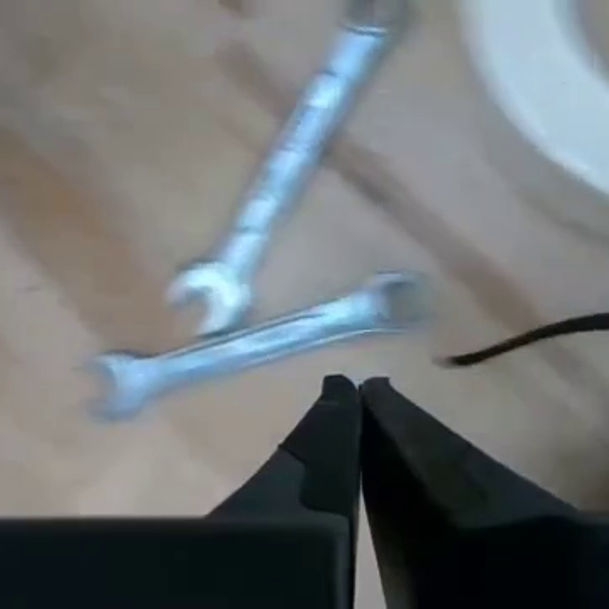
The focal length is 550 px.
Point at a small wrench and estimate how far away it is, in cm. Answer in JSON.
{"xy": [384, 307], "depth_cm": 15.3}
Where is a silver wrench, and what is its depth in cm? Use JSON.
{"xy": [219, 278], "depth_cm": 16.5}
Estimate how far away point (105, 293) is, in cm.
17.7
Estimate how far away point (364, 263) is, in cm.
15.5
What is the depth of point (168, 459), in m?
0.171
